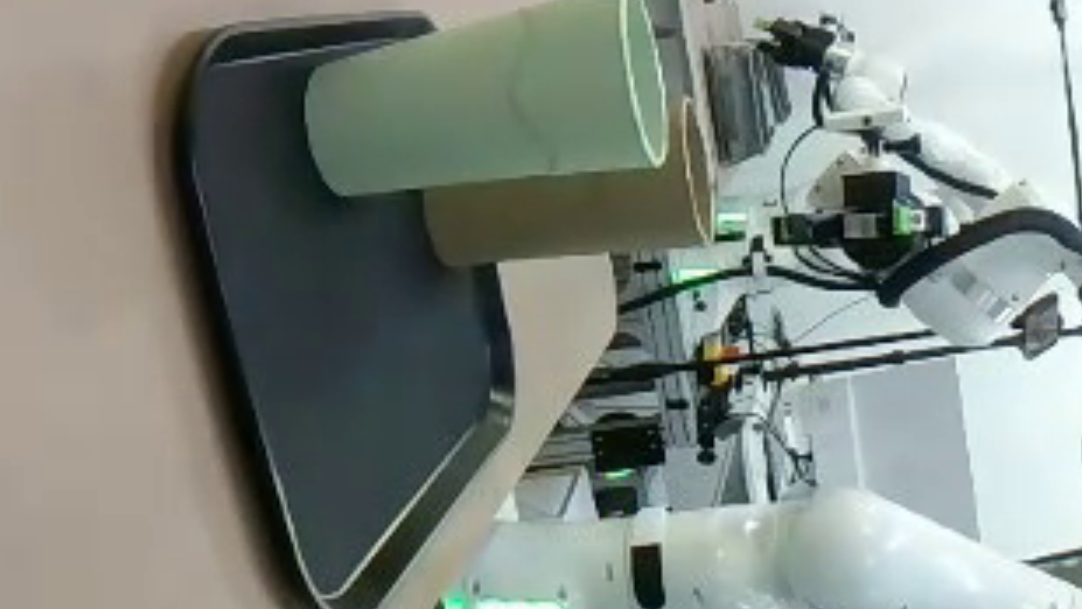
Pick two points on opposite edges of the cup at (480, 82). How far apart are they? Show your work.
True size ≈ 7.2 cm
Edges: (467, 27), (503, 180)
Apparent size = √((503 - 467)² + (180 - 27)²) = 157 px
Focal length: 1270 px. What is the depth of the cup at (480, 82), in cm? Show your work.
Depth = focal length · true size / apparent size = 1270 · 7.2 / 157 = 58.2 cm
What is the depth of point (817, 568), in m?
1.017
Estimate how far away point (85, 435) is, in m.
0.380
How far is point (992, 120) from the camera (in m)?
3.378
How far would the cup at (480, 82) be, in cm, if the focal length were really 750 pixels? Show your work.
Depth = focal length · true size / apparent size = 750 · 7.2 / 157 = 34.4 cm
